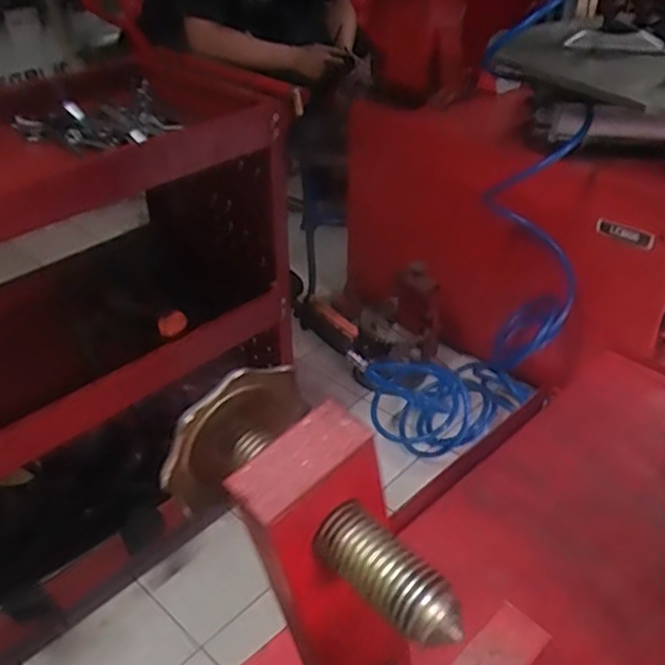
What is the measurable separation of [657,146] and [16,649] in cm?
131.9

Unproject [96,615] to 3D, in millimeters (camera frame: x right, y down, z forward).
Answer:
(-383, 461, 1118)

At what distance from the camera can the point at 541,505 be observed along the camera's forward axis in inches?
26.43

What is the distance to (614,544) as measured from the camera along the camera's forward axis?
25.11 inches

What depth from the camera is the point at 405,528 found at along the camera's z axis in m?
0.625

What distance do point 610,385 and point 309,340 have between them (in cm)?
91.8

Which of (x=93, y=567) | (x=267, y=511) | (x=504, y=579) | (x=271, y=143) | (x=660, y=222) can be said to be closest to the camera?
(x=267, y=511)

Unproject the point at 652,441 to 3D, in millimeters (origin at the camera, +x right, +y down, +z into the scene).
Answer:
(350, 119, 753)

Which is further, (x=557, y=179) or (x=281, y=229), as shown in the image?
(x=557, y=179)

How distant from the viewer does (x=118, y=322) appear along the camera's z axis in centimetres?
111.8

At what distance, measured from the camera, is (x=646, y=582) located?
60.1 cm

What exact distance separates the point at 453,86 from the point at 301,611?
1.554 metres

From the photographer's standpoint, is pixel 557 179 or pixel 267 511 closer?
pixel 267 511

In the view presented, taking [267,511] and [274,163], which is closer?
[267,511]

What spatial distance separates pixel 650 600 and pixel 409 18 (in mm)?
1300

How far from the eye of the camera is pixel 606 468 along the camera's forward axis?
714mm

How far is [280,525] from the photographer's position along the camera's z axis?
0.582ft

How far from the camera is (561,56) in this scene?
121.5cm

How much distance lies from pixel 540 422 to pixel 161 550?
71.6cm

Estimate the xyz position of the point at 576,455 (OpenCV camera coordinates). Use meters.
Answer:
(0.257, 0.130, 0.725)

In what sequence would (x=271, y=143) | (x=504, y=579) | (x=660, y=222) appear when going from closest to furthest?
1. (x=504, y=579)
2. (x=271, y=143)
3. (x=660, y=222)

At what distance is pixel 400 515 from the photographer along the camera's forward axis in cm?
63.6

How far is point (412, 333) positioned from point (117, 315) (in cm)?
65.2
